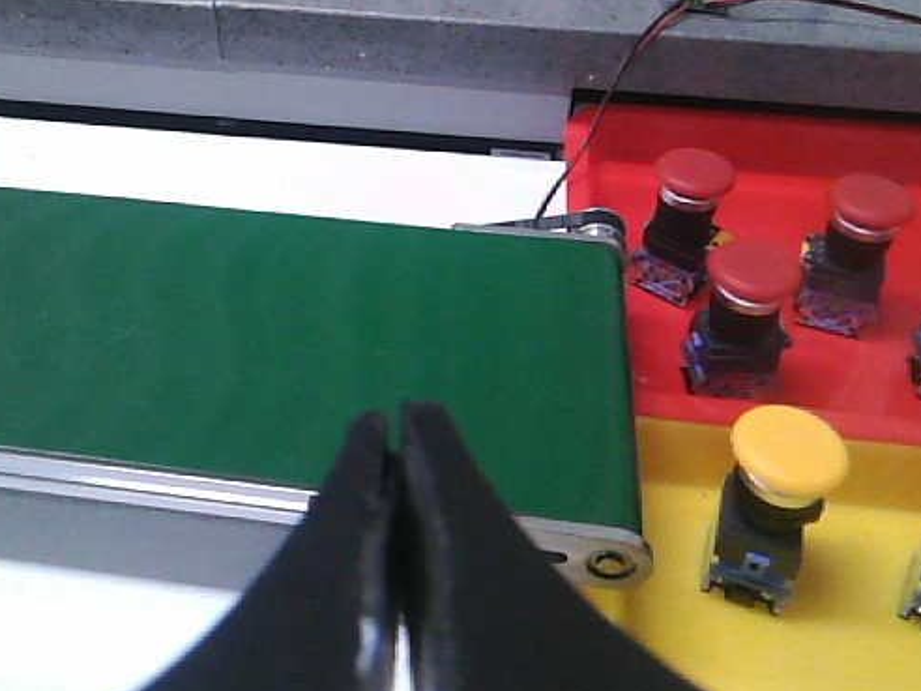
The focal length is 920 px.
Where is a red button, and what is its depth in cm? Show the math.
Location: (697, 175)
Opposite edges: (659, 174), (734, 174)
Span in the image = 734 - 659 = 75 px
Actual span ≈ 3.5 cm
Distance from the camera = focal length · actual span / span in the image = 920 · 3.5 / 75 = 42.9 cm
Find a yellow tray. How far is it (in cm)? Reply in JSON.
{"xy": [841, 643], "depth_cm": 34.0}
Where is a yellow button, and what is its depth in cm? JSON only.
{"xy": [783, 446], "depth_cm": 31.6}
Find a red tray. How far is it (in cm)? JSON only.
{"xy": [789, 156], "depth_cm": 56.8}
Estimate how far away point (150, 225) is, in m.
0.42
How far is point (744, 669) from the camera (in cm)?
33.2
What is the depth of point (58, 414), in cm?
33.5
